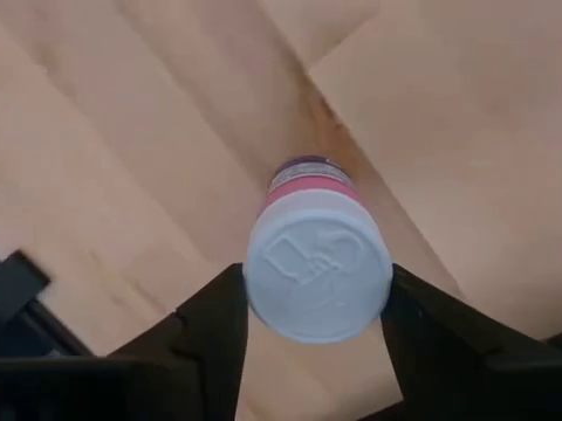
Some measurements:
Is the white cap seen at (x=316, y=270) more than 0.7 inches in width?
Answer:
yep
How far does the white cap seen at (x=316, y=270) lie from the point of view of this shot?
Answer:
Close to 8.9 centimetres.
